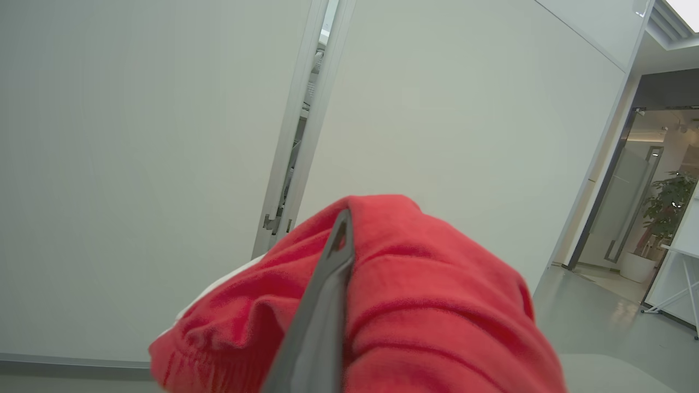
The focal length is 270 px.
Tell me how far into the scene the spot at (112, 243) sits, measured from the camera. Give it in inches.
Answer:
20.6 in
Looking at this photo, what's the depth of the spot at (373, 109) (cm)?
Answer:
61.6 cm
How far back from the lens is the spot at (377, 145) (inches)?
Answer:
25.2 in
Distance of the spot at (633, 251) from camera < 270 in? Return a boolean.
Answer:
True
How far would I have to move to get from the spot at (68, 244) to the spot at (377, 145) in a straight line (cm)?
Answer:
67.1 cm
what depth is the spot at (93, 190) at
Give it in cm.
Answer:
49.4 cm
